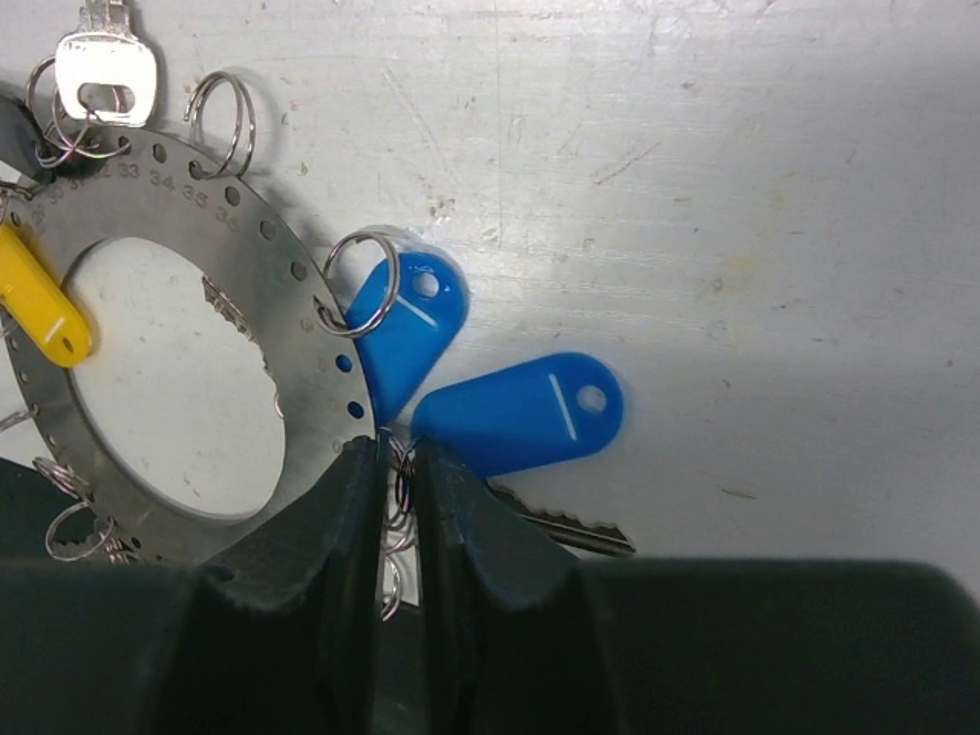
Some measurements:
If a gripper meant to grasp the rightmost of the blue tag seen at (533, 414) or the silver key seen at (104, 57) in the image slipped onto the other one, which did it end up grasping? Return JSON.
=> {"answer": "the silver key"}
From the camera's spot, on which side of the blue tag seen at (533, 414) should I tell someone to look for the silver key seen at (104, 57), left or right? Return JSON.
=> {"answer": "left"}
